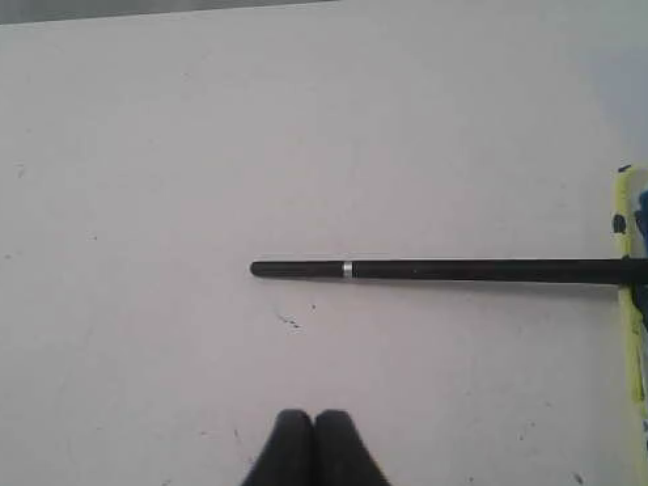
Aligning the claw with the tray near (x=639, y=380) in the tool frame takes 0.136 metres right and 0.059 metres down.
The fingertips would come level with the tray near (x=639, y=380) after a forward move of 0.137 metres.
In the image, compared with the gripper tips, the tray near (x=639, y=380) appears higher.
